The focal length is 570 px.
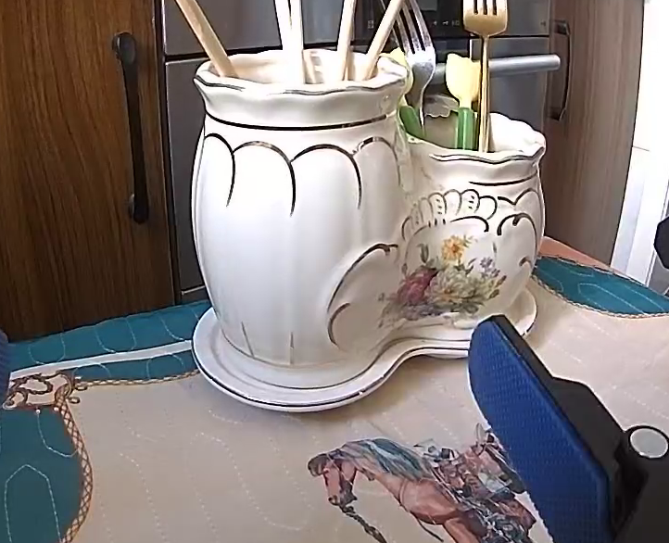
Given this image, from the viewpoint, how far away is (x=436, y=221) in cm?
23.9

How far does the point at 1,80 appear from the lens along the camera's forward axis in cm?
33.5

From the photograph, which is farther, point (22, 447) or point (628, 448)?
point (22, 447)

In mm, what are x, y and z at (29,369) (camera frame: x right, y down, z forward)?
(-151, 55, 257)

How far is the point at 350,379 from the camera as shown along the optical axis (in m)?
0.25

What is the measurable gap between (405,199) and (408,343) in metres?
0.08

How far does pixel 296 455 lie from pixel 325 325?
2.40 inches

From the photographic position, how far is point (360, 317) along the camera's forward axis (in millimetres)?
232

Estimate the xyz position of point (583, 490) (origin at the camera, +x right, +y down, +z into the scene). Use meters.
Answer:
(0.038, 0.034, 0.076)

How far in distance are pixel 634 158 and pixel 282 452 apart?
3.770 feet

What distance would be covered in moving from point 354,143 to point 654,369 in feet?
0.73

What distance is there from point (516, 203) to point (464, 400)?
9.7 centimetres

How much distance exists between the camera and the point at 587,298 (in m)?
0.35

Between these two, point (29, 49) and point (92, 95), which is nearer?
point (29, 49)

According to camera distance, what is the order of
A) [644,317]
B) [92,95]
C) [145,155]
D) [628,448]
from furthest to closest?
[145,155], [92,95], [644,317], [628,448]

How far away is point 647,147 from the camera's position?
108.2 centimetres

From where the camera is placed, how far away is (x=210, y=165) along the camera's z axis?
20.9cm

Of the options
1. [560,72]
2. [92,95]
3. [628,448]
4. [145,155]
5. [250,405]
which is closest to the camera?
[628,448]

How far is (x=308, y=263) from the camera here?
208 millimetres

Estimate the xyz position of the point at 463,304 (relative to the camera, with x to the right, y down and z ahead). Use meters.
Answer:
(0.061, 0.016, 0.263)

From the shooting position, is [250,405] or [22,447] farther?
[250,405]

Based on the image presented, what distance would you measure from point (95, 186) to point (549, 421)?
40.7 cm

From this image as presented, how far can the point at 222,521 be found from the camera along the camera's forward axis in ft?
0.66
